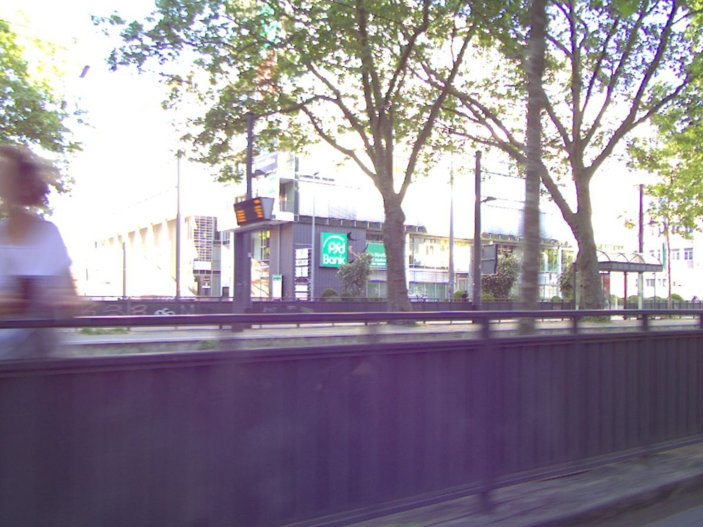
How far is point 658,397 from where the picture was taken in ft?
13.0

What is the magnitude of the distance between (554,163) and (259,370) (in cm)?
2476

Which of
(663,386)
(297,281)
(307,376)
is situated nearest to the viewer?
(663,386)

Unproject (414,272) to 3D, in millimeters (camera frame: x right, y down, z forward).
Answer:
(5709, 805, 54650)

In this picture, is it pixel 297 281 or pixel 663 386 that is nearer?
pixel 663 386

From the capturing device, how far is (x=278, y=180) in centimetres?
4652

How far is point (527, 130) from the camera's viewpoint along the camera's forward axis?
13.2ft

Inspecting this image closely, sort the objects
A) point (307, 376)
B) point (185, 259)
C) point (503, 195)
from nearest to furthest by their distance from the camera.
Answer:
point (307, 376) → point (503, 195) → point (185, 259)

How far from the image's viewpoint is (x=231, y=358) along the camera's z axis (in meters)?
10.6

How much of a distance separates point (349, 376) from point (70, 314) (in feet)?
24.3

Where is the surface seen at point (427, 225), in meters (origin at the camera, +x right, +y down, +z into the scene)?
(6.69, -3.29, 53.33)

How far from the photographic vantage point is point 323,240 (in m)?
46.3

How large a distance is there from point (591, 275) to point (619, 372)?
2314 centimetres

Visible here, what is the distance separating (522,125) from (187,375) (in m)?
6.08

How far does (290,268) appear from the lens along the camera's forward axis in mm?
44710

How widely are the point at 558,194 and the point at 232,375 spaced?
20.5m

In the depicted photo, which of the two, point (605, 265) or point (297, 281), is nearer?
point (605, 265)

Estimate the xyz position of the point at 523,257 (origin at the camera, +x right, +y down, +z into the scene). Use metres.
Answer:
(1.13, -0.03, 4.02)

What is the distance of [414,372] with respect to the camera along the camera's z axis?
32.0 ft

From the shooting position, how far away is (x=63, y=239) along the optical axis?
1.90 m

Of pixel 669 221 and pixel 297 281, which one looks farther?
pixel 297 281

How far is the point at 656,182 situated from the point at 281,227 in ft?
83.0

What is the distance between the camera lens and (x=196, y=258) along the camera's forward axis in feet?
212
